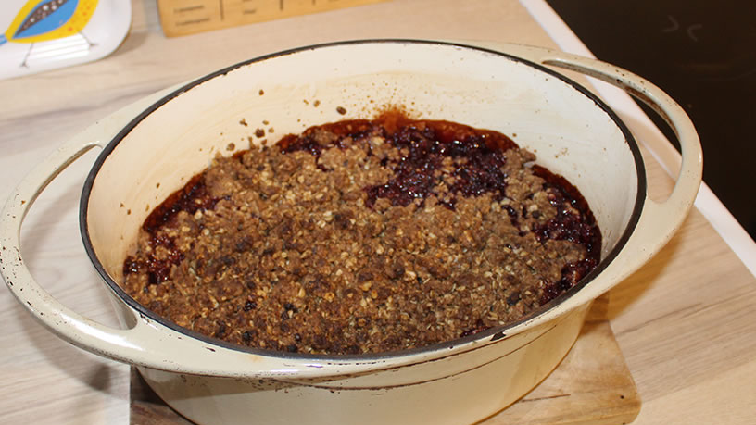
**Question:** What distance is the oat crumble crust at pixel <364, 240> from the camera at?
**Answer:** The camera is 70.9 centimetres from the oat crumble crust at pixel <364, 240>.

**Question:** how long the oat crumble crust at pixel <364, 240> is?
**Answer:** 25.9 centimetres.

